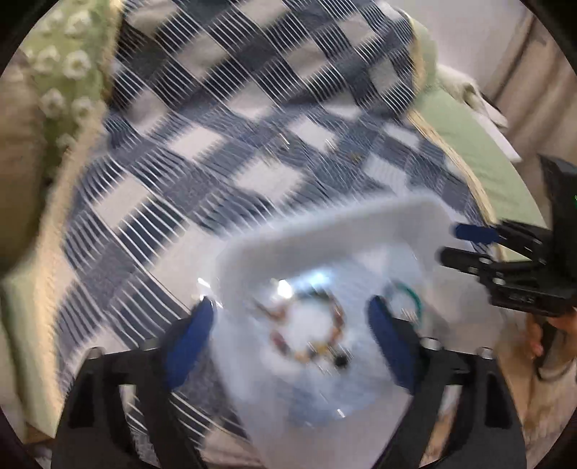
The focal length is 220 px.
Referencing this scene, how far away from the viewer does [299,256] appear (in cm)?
20.7

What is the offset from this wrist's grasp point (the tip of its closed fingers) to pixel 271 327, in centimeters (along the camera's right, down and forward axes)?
(-1.5, 4.6, 6.2)

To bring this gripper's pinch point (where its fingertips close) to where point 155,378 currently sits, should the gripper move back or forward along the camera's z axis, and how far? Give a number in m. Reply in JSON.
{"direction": "back", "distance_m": 0.079}

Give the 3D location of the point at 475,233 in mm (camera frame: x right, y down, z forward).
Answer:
(194, -6, 168)

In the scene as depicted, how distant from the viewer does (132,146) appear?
28.9 cm

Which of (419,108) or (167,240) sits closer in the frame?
(167,240)

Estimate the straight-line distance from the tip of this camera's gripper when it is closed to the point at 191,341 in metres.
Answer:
0.065

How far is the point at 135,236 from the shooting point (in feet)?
0.695

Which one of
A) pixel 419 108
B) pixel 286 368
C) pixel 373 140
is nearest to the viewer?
pixel 286 368

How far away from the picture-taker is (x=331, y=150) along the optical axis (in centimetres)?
34.8

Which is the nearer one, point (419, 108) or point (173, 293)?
point (173, 293)

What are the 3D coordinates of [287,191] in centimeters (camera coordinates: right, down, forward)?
(0.0, -6.2, 28.1)

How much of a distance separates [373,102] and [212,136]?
38.7cm

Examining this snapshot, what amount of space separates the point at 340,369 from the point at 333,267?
109 mm

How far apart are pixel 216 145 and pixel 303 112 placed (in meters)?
0.201

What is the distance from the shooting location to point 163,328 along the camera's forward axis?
172 mm

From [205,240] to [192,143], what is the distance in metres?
0.187

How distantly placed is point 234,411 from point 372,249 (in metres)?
0.232

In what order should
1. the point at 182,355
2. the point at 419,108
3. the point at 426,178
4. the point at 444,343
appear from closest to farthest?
the point at 182,355, the point at 444,343, the point at 426,178, the point at 419,108

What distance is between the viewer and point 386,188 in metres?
0.321

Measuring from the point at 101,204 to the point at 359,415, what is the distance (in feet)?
1.313

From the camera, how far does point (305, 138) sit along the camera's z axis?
352 mm

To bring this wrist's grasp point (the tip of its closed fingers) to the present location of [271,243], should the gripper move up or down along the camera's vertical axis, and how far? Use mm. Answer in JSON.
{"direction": "up", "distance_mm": 32}

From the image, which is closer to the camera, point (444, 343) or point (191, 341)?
point (191, 341)

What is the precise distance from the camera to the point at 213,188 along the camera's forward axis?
0.265m

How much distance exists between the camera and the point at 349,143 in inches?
14.59

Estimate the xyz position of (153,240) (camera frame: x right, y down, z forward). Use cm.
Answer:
(-14.8, 0.0, 21.4)
